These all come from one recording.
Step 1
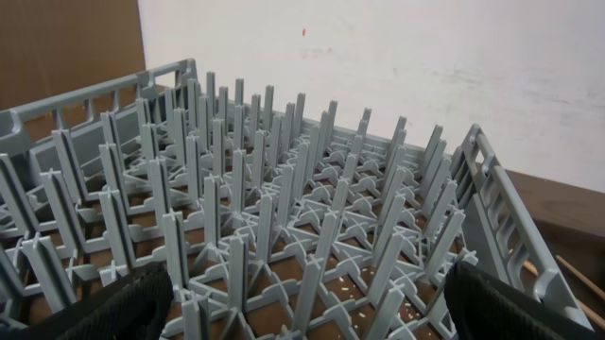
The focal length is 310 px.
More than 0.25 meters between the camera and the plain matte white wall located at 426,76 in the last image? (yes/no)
Yes.

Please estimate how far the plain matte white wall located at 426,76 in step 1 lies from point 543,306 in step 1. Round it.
0.55 meters.

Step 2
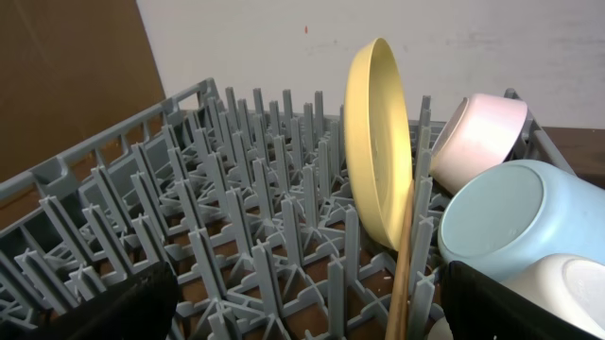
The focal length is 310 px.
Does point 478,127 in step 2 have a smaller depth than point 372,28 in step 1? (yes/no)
Yes.

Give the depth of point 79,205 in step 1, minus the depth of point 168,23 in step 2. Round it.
-0.29 meters.

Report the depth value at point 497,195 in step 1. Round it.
0.32 meters.

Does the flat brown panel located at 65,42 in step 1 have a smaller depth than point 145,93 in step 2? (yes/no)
Yes.

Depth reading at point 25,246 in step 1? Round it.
0.19 meters.

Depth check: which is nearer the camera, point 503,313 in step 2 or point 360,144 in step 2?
Point 503,313 in step 2.

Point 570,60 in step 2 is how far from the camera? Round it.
0.49 meters.

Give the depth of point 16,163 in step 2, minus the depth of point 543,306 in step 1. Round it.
0.38 meters.

